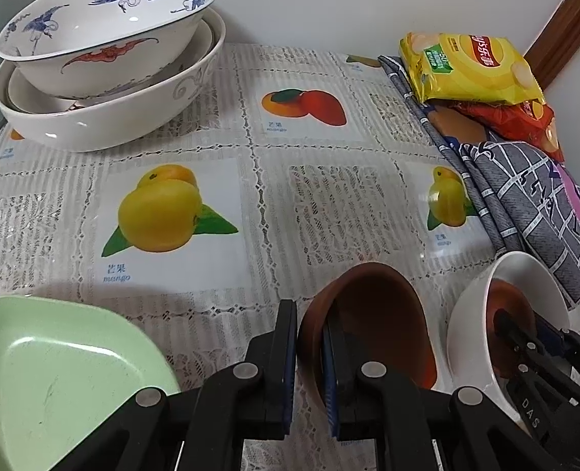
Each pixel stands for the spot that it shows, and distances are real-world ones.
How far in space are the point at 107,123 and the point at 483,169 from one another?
30.3 centimetres

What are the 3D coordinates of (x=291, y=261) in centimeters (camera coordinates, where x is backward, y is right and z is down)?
(-20.0, 0.1, 1.6)

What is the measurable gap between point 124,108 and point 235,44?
219 millimetres

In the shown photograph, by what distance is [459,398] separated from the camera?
0.060 meters

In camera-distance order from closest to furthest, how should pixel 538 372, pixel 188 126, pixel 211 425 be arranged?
pixel 211 425 → pixel 538 372 → pixel 188 126

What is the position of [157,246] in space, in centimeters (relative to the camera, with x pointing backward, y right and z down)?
(-17.9, -8.0, 0.7)

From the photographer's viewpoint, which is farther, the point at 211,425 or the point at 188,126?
the point at 188,126

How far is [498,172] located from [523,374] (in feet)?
0.621

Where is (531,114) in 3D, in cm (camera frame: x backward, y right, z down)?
(-31.6, 33.3, -16.7)

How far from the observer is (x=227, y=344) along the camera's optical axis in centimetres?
16.7

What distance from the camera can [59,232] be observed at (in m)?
0.166

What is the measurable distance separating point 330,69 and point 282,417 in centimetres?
35.3

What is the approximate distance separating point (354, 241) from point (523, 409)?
0.523 feet

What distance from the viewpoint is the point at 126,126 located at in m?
0.170

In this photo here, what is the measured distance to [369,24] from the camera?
334mm

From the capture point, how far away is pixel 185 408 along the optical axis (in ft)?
0.221

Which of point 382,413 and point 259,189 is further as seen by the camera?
point 259,189

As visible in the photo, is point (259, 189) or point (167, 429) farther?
point (259, 189)

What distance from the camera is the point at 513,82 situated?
0.268m

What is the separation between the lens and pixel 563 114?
1.292 feet

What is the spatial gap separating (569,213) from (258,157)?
0.381 metres

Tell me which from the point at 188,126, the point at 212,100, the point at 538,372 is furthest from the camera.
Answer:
the point at 212,100

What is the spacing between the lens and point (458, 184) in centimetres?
27.2
